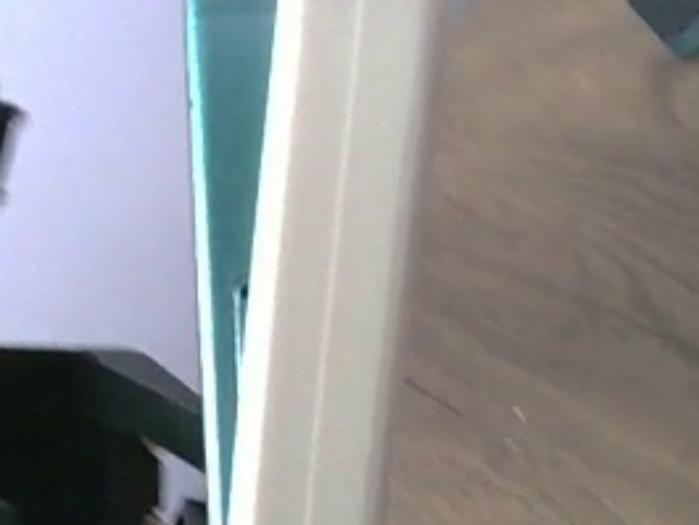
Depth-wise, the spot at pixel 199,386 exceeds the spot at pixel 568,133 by 21.1 centimeters.
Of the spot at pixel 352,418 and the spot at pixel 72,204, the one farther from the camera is the spot at pixel 72,204.
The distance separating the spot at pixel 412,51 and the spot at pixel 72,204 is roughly 59.1 centimeters.
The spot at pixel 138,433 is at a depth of 21.0 centimeters.
